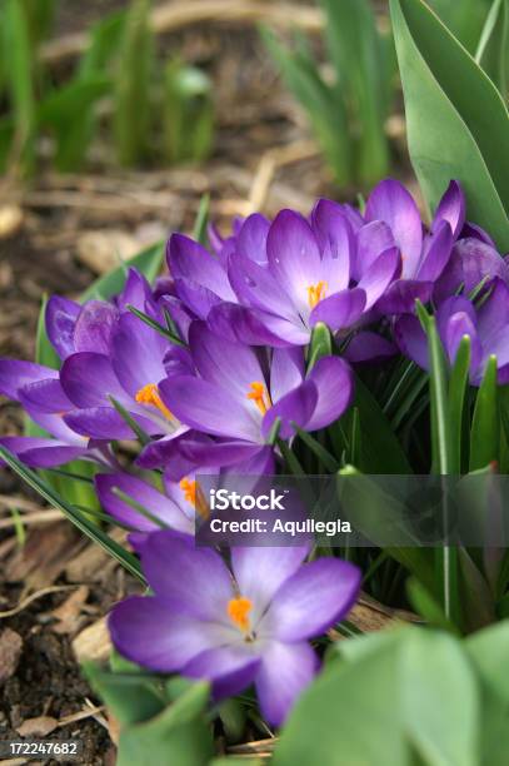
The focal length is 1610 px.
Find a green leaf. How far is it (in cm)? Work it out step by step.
Location: (438, 397)
Edges: (420, 303), (445, 473)
Apparent size = √((445 - 420)² + (473 - 303)²) = 172 px
Real size ≈ 4.0 cm
Depth = focal length × real size / apparent size = 1610 × 4.0 / 172 = 37.4 cm
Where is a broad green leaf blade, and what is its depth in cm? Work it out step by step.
Location: (485, 422)
Edges: (482, 467), (492, 357)
Apparent size = √((492 - 482)² + (467 - 357)²) = 110 px
Real size ≈ 2.7 cm
Depth = focal length × real size / apparent size = 1610 × 2.7 / 110 = 39.5 cm
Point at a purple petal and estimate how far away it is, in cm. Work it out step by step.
Location: (156, 633)
Edges: (108, 620), (208, 647)
Apparent size = √((208 - 108)² + (647 - 620)²) = 104 px
Real size ≈ 2.4 cm
Depth = focal length × real size / apparent size = 1610 × 2.4 / 104 = 37.2 cm
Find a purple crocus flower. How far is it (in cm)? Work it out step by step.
Location: (234, 616)
Edges: (111, 613), (339, 618)
Apparent size = √((339 - 111)² + (618 - 613)²) = 228 px
Real size ≈ 5.3 cm
Depth = focal length × real size / apparent size = 1610 × 5.3 / 228 = 37.4 cm
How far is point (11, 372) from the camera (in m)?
0.450
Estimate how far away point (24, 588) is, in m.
0.544
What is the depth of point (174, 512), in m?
0.416
